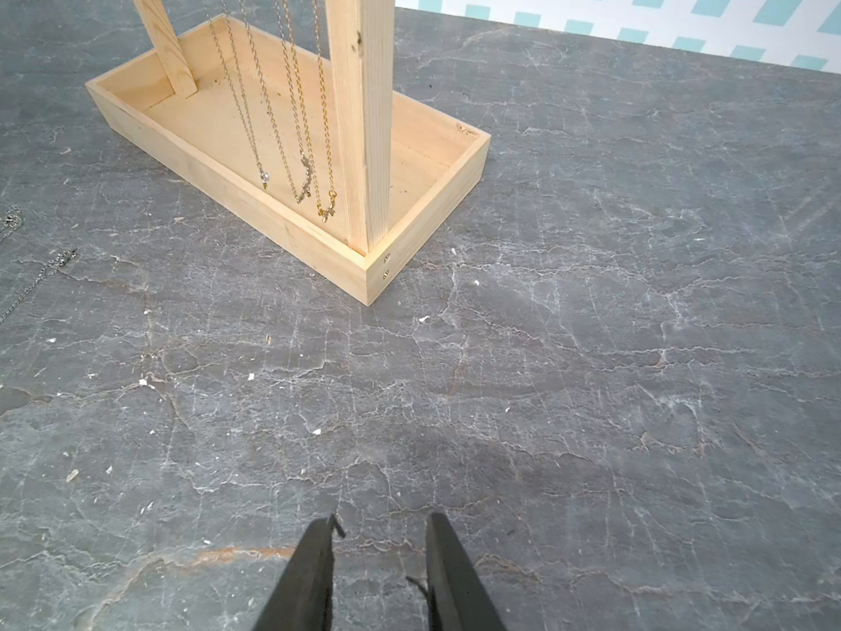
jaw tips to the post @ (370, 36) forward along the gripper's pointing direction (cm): 12.1
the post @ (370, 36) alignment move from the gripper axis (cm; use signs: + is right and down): [-0.5, -11.7]
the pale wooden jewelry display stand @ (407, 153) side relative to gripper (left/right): right
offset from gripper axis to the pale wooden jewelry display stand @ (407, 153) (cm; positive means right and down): [2.2, -6.8]
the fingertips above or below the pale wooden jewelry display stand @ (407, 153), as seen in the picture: below
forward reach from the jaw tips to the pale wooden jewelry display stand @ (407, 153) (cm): 30.1
